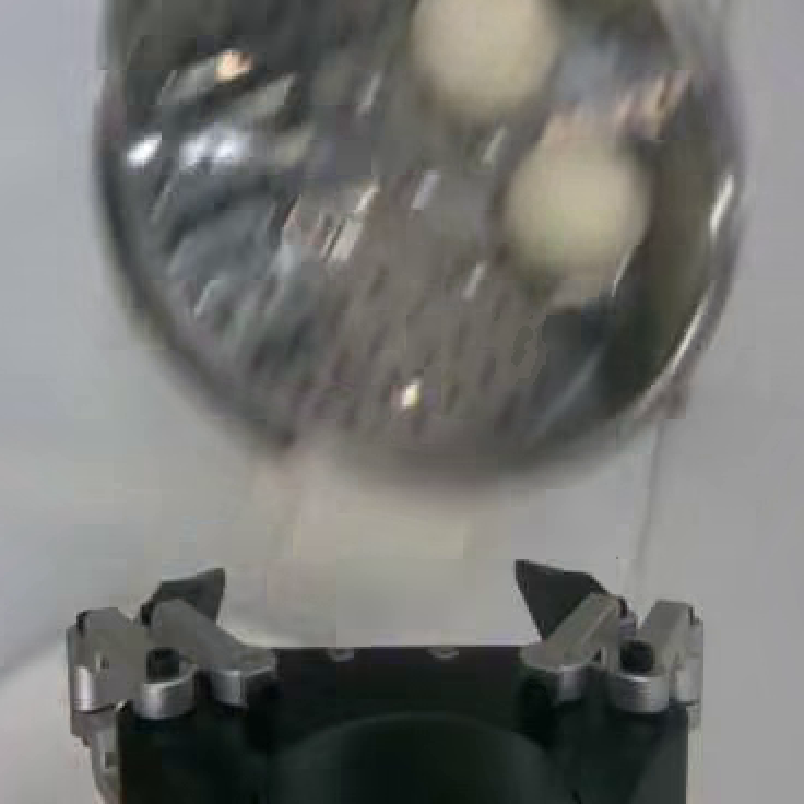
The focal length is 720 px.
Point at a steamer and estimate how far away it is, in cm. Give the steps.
Position in the image: (296, 285)
Edges: (112, 239), (737, 239)
Span in the image = 737 - 112 = 625 px
Actual span ~ 28.9 cm
Depth = focal length * actual span / span in the image = 720 * 28.9 / 625 = 33.3 cm
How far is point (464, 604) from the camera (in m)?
0.523
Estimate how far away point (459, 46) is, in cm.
34.6
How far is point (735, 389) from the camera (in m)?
0.564
